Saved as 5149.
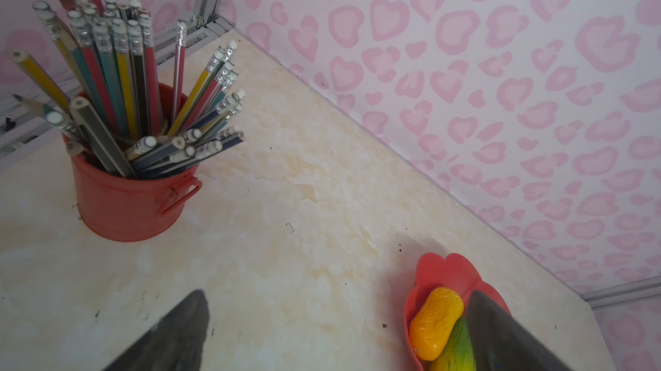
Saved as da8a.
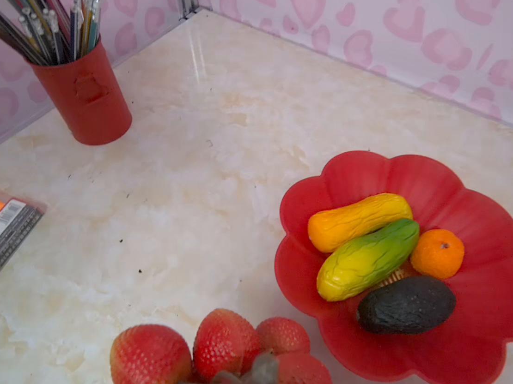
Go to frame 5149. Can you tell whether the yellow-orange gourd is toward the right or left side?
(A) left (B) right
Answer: (B)
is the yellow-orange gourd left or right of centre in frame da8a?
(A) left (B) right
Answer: (B)
